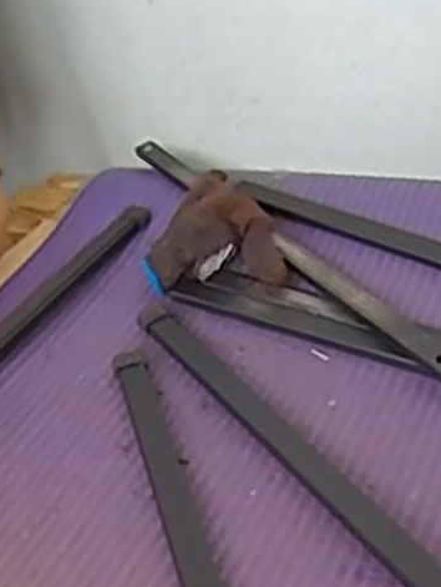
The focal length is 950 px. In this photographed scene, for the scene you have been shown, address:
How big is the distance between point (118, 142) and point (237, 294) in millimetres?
391

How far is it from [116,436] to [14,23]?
0.572m

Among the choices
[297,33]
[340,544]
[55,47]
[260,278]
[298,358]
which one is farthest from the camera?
[55,47]

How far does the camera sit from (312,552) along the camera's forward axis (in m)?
0.533

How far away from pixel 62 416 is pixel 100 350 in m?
0.075

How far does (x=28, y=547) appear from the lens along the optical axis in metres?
0.578

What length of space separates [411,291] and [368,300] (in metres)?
0.088

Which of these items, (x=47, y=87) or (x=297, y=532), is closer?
(x=297, y=532)

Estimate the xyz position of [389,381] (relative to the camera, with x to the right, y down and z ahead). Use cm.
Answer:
(11.9, 6.2, 65.8)

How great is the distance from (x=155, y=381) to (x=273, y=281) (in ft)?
0.460

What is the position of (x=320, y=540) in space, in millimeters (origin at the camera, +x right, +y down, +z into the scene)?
(58, 144, 539)

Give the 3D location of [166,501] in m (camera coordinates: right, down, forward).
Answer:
(-0.033, 0.128, 0.577)

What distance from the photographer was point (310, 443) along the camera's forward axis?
1.975 feet

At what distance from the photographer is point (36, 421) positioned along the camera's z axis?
0.683 m

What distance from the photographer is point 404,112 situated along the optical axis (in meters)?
0.906

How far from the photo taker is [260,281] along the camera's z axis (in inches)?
30.55

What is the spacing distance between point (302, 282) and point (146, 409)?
0.576 ft

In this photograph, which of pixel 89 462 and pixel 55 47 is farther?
pixel 55 47

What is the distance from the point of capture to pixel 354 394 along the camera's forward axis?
654 millimetres

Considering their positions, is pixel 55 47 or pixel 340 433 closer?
pixel 340 433

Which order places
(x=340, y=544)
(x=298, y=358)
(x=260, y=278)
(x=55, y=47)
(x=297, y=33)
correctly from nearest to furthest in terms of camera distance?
(x=340, y=544), (x=298, y=358), (x=260, y=278), (x=297, y=33), (x=55, y=47)

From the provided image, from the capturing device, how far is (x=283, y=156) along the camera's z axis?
102.2cm

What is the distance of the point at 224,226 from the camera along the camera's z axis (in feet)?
2.607
